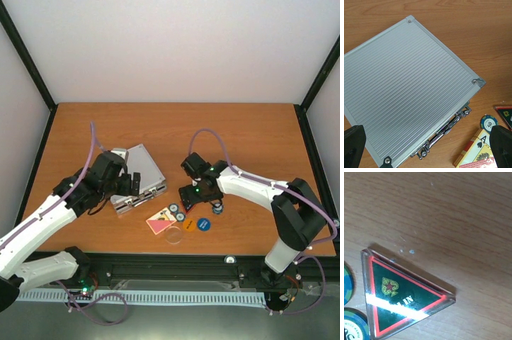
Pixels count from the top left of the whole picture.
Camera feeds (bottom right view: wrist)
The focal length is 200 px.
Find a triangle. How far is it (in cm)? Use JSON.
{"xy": [400, 298], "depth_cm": 13.7}
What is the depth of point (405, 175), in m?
0.124
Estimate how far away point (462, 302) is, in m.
0.138
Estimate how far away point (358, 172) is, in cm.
12.6
